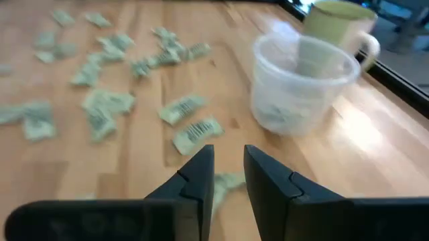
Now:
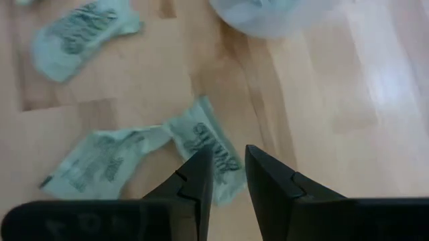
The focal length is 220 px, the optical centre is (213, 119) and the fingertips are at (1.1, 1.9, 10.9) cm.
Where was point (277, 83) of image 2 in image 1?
[305, 159]
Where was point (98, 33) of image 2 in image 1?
[203, 133]
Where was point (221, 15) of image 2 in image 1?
[263, 126]
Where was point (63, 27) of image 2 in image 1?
[190, 129]
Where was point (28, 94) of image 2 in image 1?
[168, 159]
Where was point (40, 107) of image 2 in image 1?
[173, 165]
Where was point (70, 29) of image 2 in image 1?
[192, 131]
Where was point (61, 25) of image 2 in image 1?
[189, 129]
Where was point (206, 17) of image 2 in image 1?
[255, 128]
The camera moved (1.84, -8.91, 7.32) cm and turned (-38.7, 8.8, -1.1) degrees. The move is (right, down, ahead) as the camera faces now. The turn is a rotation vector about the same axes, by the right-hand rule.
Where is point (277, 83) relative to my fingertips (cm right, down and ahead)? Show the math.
Same point in image 1: (305, 159)
Lens distortion: small
Without the rotation = (305, 159) rotated by (38.7, -8.8, 1.1) degrees = (275, 4)
Parallax in y = 4 − 83 = -79 px
Pixels from centre = 4 − 119 = -115 px
Depth = (focal length × move down − pixels from centre × move ahead) ÷ parallax = (220 × (-8.91) − (-115) × 7.32) ÷ (-79) = (-1960.2 − (-841.8)) ÷ (-79) = -1118.4 ÷ (-79) = 14.2 cm
Right of the camera = (x − centre x) × depth ÷ focal length = (277 − 213) × 14.2 ÷ 220 = 4.1 cm
Down from the camera = (y − centre y) × depth ÷ focal length = (83 − 119) × 14.2 ÷ 220 = -2.3 cm
From the fingertips = (right, down, depth) − fingertips = (4.1, -2.3, 14.2) − (1.1, 1.9, 10.9) = (3.0, -4.2, 3.3) cm
Between the fingers? no
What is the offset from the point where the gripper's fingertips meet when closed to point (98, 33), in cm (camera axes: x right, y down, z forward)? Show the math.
Same point in image 1: (203, 133)
Lens distortion: small
Without the rotation = (203, 133) rotated by (38.7, -8.8, 1.1) degrees = (162, -38)
Parallax in y = -38 − 33 = -71 px
Pixels from centre = -38 − 119 = -157 px
Depth = (focal length × move down − pixels from centre × move ahead) ÷ parallax = (220 × (-8.91) − (-157) × 7.32) ÷ (-71) = (-1960.2 − (-1149.24)) ÷ (-71) = -810.96 ÷ (-71) = 11.4 cm
Right of the camera = (x − centre x) × depth ÷ focal length = (98 − 213) × 11.4 ÷ 220 = -6.0 cm
Down from the camera = (y − centre y) × depth ÷ focal length = (33 − 119) × 11.4 ÷ 220 = -4.5 cm
From the fingertips = (right, down, depth) − fingertips = (-6.0, -4.5, 11.4) − (1.1, 1.9, 10.9) = (-7.1, -6.4, 0.5) cm
Between the fingers? no
